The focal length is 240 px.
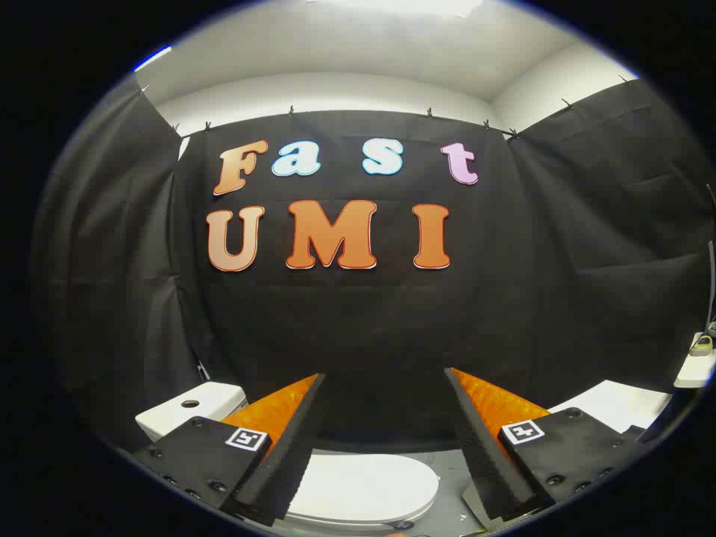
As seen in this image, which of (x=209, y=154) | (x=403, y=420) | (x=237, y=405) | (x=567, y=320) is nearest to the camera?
(x=237, y=405)

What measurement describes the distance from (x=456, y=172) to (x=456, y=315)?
821mm

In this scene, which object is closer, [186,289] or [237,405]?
[237,405]

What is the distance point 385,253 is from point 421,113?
3.560ft

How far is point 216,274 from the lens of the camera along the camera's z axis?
104.6cm

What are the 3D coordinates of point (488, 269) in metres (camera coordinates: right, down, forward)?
(0.602, 0.001, 1.022)

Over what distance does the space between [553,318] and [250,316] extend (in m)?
1.435

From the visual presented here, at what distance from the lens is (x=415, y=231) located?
1.054 metres

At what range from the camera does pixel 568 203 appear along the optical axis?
2.657ft

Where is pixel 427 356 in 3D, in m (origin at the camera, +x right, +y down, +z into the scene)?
(0.302, 0.449, 0.985)

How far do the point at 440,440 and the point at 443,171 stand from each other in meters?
1.655

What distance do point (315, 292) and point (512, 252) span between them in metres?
0.947

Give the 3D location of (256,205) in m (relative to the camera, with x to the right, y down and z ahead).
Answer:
(-0.492, -0.348, 1.075)

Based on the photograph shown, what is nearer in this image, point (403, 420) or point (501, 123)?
point (403, 420)

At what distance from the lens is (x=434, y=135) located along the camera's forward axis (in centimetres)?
113.9

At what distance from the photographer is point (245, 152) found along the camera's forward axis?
1.128m

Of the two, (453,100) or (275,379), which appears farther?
(453,100)

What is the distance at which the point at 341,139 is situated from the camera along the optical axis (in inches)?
44.51

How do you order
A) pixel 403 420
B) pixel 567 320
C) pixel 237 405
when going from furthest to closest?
pixel 403 420 → pixel 567 320 → pixel 237 405

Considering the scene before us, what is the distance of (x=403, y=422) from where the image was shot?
0.978m

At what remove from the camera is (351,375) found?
0.998 m

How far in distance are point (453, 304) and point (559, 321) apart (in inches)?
21.90

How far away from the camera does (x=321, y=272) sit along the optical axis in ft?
3.372
